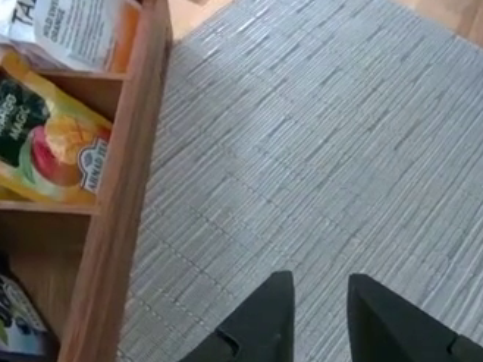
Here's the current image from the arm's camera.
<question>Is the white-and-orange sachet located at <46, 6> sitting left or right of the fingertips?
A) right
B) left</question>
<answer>B</answer>
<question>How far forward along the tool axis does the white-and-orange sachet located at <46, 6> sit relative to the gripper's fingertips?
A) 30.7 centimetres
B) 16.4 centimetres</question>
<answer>B</answer>
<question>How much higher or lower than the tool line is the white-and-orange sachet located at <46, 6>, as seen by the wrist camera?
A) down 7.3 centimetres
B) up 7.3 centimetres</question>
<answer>B</answer>
